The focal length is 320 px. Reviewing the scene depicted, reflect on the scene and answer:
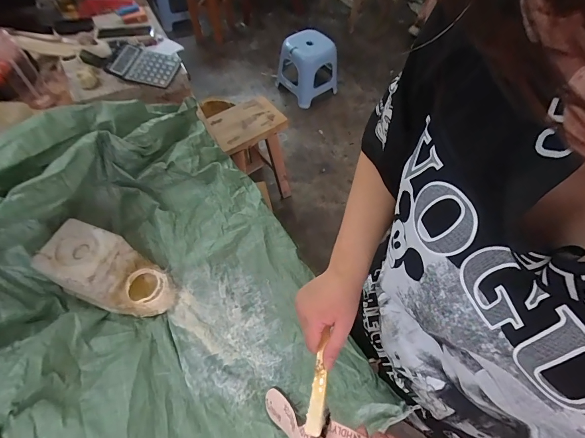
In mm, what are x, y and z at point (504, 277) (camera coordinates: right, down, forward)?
(150, 41, 224)

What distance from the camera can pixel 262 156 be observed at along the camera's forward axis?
1.606 meters

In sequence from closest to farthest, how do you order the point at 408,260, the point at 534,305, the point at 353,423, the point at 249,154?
the point at 534,305
the point at 408,260
the point at 353,423
the point at 249,154

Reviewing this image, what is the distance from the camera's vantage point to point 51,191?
518 mm

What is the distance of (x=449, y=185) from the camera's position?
0.238 m

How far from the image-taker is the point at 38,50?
885 mm

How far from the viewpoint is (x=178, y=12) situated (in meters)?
1.976

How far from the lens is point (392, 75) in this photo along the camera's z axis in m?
1.956

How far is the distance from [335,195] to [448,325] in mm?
1398

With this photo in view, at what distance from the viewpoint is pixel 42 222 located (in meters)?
0.553

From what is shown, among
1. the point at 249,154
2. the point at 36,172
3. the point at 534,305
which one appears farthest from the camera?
the point at 249,154

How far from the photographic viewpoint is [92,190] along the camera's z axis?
66.6 cm

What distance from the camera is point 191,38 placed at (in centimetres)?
205.1

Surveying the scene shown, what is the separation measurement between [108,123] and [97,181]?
0.123 metres

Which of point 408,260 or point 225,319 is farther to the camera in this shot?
point 225,319

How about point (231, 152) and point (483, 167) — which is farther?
point (231, 152)

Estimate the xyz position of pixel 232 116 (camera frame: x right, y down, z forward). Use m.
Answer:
(-0.233, -0.398, 1.236)

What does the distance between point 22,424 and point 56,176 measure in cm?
35.6

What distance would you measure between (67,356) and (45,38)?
0.872 m

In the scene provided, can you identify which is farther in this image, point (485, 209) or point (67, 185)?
point (67, 185)

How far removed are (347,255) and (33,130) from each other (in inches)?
22.87

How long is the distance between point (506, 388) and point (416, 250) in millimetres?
118

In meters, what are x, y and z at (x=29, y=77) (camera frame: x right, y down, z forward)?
(-0.667, -0.359, 0.813)
